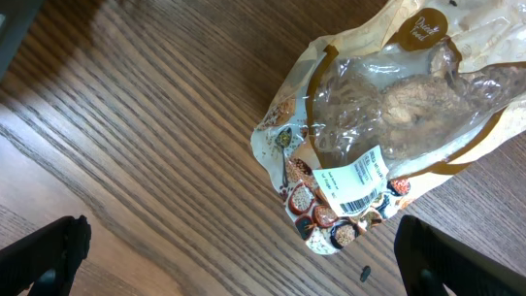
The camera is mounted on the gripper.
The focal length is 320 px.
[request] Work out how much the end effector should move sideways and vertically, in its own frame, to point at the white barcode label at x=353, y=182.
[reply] 64 mm to the right and 35 mm down
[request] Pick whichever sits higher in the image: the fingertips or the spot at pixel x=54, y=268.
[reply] The fingertips
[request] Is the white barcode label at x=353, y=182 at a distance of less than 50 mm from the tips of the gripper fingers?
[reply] Nope
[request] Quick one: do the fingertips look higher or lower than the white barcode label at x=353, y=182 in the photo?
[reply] Lower
